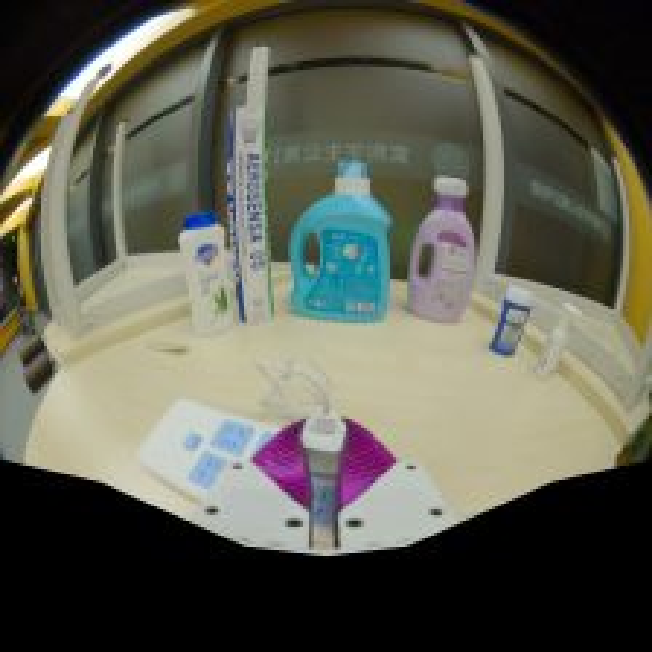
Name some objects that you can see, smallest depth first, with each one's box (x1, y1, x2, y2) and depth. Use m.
white power strip: [137, 399, 279, 498], 0.185 m
white cable: [256, 358, 332, 419], 0.286 m
small blue bottle: [489, 285, 533, 355], 0.318 m
white bottle with blue cap: [178, 212, 233, 335], 0.345 m
blue detergent bottle: [288, 160, 393, 323], 0.422 m
purple detergent bottle: [408, 178, 474, 323], 0.434 m

